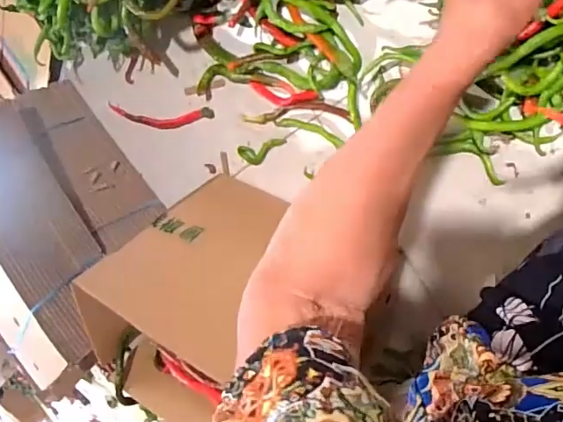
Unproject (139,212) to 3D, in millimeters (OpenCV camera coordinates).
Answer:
(-268, -2, 981)

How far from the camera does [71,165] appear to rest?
3.249 ft

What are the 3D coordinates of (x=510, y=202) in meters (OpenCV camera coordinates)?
(0.273, -0.013, 0.607)

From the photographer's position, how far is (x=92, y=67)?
1.003m

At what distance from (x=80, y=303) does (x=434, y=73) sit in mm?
579

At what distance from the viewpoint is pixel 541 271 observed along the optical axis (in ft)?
1.111

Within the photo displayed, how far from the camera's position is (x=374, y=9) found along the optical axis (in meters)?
0.608

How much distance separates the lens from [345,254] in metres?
0.337

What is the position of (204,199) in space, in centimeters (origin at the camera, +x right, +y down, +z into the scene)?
(-11.6, -1.8, 80.5)

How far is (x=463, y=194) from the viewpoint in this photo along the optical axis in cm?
63.9

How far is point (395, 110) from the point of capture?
0.336 m

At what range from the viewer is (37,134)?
998 mm

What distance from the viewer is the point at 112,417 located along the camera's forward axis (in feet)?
6.508
